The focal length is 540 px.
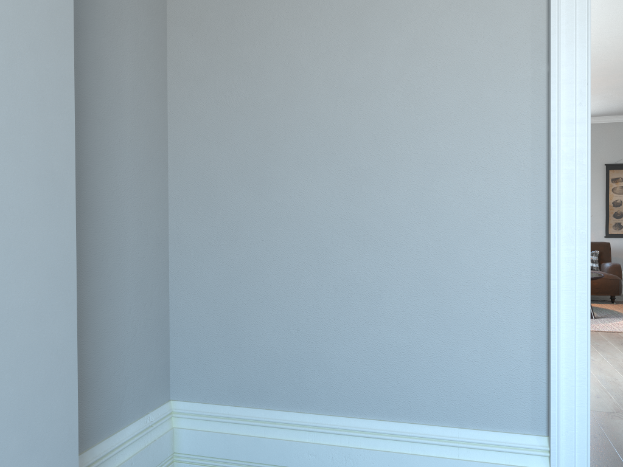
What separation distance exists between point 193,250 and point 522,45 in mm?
1519

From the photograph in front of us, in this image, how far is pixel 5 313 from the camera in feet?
3.87

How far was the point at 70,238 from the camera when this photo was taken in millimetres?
1372

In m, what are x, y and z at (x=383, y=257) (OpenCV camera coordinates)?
(0.28, 0.11, 2.09)

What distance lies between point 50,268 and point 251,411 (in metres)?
1.21

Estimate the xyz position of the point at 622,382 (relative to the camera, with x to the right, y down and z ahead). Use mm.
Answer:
(2173, 1063, 3767)

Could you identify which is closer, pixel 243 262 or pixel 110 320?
pixel 110 320

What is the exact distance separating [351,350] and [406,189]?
0.67m

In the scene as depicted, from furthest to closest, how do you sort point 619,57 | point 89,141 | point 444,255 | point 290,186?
point 619,57 > point 290,186 > point 444,255 > point 89,141

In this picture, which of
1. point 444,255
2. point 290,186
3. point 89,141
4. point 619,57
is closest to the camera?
point 89,141

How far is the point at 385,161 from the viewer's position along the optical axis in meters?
2.08

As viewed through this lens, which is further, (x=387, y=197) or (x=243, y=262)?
(x=243, y=262)

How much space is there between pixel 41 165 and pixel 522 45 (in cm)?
163

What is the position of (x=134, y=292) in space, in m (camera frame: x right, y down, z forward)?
(-0.69, 0.24, 2.10)

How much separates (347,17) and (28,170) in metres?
1.37

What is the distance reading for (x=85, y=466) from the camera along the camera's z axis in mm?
1796

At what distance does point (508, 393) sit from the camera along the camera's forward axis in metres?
1.97

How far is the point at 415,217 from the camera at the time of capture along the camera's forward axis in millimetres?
2056

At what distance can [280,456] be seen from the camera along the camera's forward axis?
7.13 ft

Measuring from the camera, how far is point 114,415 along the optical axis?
198cm

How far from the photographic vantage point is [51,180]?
1.31 meters

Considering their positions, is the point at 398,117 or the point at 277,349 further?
the point at 277,349

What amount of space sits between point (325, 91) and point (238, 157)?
1.48 ft
